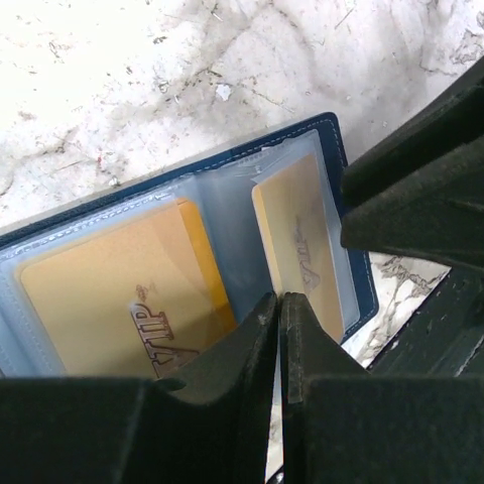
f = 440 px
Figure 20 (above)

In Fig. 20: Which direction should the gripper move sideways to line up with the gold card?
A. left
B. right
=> A.
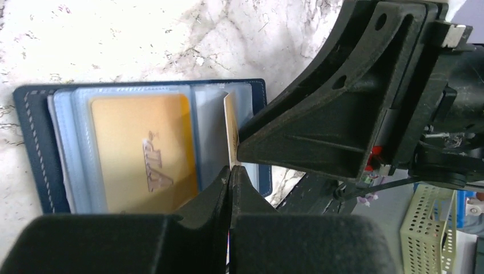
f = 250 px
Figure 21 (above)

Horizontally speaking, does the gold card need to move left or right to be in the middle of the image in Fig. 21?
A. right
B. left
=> A.
